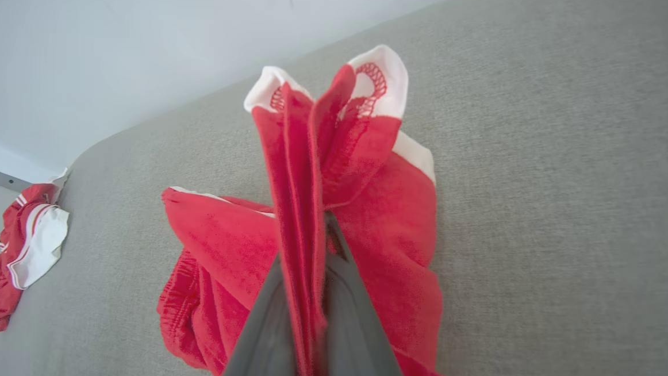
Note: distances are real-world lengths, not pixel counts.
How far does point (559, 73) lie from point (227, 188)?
0.274 metres

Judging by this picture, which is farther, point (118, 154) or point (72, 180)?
point (72, 180)

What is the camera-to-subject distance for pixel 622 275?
0.420 feet

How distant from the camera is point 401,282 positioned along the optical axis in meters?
0.120

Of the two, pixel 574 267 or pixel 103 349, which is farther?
pixel 103 349

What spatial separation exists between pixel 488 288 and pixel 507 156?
0.081 m

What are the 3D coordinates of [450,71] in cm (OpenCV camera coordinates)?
(9.0, -9.0, 22.6)

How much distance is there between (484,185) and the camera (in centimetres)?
17.3

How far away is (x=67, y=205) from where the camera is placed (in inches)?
17.98

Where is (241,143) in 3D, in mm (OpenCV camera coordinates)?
(-97, -47, 300)

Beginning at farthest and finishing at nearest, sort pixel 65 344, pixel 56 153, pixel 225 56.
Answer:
pixel 56 153, pixel 225 56, pixel 65 344

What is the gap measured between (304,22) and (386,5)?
0.123 m

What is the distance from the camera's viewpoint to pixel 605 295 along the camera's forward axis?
0.127m

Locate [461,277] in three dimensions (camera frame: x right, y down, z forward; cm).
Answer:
(7.1, 5.0, 15.5)

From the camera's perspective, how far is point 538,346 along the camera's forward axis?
0.422 feet

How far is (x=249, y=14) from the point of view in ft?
1.456

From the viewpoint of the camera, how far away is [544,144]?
17.0cm

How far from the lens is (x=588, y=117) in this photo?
0.167 meters

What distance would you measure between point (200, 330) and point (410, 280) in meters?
0.143

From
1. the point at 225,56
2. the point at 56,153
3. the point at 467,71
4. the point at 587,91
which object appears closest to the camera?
the point at 587,91

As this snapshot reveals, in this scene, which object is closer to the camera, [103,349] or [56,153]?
[103,349]

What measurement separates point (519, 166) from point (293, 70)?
26.3 cm

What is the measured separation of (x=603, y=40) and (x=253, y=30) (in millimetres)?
442
